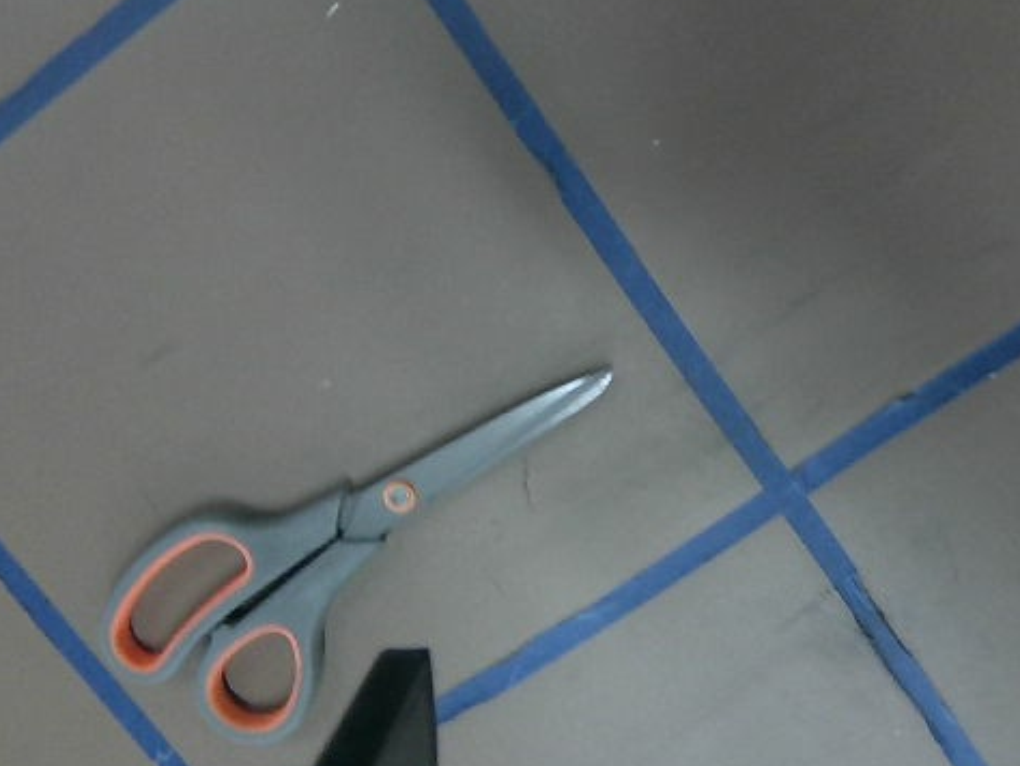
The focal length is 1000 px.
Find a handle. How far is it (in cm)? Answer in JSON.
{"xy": [267, 545], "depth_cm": 32.8}
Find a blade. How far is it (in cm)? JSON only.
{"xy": [463, 459], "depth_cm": 32.3}
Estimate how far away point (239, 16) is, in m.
0.309
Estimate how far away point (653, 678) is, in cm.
34.4
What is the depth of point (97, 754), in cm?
34.9
